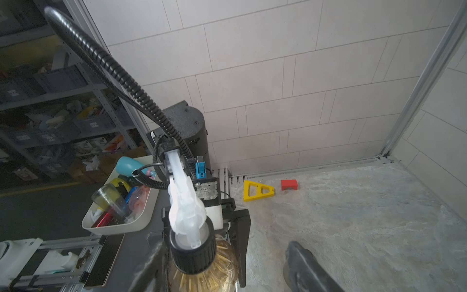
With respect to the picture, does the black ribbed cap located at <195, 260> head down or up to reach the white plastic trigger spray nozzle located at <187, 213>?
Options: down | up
up
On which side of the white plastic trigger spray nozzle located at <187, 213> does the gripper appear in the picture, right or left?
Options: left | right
right
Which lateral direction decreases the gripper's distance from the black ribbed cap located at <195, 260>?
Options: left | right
left
